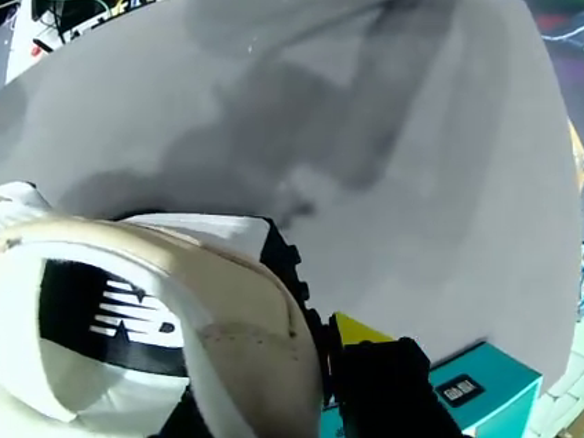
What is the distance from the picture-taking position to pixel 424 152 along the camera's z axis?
1.126 feet

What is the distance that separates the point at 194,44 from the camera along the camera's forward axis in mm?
302

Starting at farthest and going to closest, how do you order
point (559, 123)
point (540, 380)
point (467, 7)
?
point (559, 123), point (467, 7), point (540, 380)

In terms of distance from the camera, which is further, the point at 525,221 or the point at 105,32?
the point at 525,221

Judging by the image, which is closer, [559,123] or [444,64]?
[444,64]

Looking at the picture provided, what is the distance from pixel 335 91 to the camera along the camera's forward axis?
0.325 metres

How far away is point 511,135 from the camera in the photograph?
359 mm

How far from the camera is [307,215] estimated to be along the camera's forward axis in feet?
1.095

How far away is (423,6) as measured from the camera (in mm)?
327

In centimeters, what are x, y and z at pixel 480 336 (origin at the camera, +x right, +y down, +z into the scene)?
(30.3, 20.0, 37.9)

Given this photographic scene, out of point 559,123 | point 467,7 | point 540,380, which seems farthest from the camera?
point 559,123

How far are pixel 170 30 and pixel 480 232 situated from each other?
20.24 inches

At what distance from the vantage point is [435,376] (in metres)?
0.341

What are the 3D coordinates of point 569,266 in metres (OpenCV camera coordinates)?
(0.584, 0.111, 0.402)

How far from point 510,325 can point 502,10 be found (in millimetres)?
609

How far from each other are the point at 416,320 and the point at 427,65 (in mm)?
360

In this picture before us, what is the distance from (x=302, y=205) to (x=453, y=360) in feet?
1.105

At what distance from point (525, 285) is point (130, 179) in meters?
0.631

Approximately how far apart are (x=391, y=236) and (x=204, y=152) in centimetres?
24.6

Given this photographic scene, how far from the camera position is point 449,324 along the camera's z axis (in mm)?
368

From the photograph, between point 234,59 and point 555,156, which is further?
point 555,156

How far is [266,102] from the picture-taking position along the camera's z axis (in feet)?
1.044

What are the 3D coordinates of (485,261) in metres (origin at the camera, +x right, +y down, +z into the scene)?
(0.290, 0.067, 0.368)
